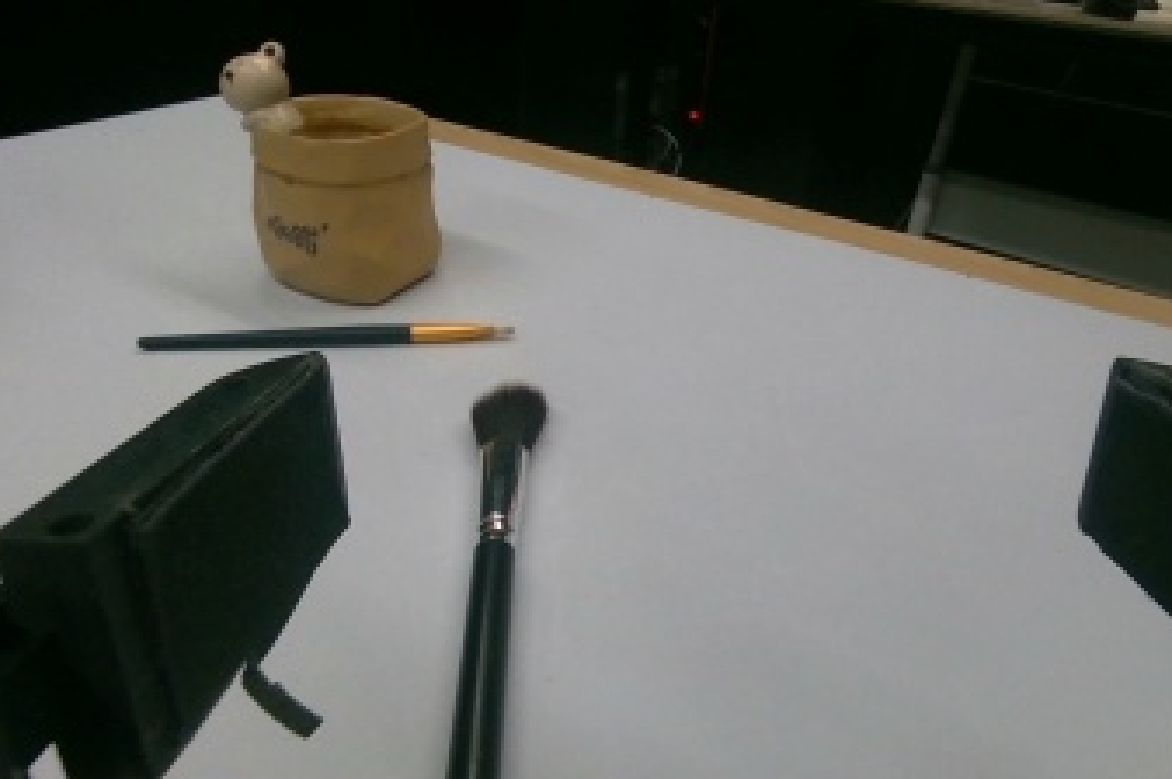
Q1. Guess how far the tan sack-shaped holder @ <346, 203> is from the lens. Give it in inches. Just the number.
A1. 12.6

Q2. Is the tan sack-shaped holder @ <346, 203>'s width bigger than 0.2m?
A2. no

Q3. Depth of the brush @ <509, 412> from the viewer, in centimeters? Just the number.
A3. 26.0

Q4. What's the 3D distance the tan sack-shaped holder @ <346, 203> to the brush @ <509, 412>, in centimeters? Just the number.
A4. 13.2

